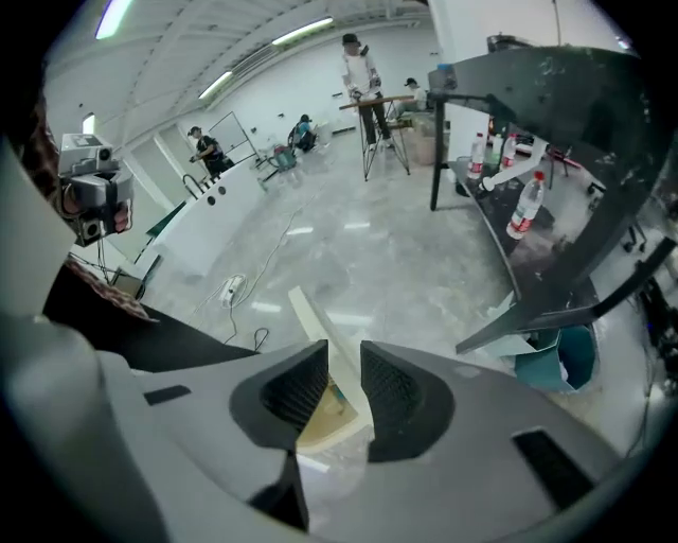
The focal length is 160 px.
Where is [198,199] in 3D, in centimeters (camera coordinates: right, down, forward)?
(-148.3, -68.6, 126.5)

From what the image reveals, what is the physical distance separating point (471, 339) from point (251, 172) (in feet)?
9.00

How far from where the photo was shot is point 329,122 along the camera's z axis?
140.20 inches

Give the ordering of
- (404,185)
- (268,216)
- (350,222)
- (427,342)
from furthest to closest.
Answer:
(268,216) → (404,185) → (350,222) → (427,342)

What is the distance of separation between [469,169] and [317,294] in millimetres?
1055

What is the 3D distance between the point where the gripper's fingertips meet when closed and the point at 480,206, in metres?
0.75

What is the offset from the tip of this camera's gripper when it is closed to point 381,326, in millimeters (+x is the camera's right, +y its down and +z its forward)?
(196, 229, 606)

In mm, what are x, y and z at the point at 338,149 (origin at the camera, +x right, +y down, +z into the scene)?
(-59, -2282, 2721)

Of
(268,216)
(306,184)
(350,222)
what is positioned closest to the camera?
(350,222)

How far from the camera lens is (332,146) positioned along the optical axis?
115.62 inches

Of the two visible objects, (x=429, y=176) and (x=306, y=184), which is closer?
(x=429, y=176)

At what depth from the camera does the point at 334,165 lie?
211.7 centimetres

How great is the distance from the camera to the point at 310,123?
300.4cm

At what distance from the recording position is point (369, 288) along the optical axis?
843 millimetres

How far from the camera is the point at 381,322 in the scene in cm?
72.1

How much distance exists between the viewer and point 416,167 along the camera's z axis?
1535mm

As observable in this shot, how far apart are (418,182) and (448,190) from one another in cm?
28.7

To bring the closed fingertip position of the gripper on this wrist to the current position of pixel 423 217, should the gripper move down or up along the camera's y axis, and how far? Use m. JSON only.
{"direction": "up", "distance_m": 0.395}

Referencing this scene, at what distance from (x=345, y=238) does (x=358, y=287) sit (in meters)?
0.41

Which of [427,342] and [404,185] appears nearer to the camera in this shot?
[427,342]

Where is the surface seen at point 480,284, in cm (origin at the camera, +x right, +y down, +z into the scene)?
(71.7, 9.7, 67.2)

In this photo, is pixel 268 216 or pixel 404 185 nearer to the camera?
pixel 404 185

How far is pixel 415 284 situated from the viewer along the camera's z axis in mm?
782

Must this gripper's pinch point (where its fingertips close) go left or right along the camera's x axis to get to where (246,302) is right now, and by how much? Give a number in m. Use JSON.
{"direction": "left", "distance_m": 0.662}

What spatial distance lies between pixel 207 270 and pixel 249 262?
2.137 feet

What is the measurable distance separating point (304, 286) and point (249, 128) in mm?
5954

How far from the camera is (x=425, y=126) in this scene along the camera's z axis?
173.0cm
